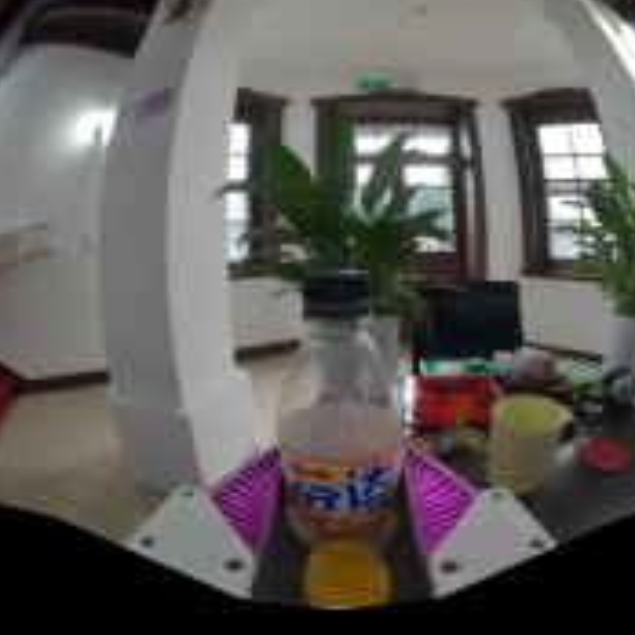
1. Find the distance between pixel [82, 260] and the camera. Measure in centimeters. Roughly is fine. Number only.
232
2. Estimate, in the real 3D scene, the distance from pixel [104, 279] to pixel [147, 439]. Measure in centimeters. Roughly is fine. Number only.
70
3. distance camera pixel [104, 279]
Measure in centimeters. Roughly is fine. Number only.
111
4. Let me know the depth of pixel [147, 439]. Measure in centimeters. Roughly is fine. Number only.
115
5. I'm checking: pixel [381, 275] further than 40 cm from the camera?
yes
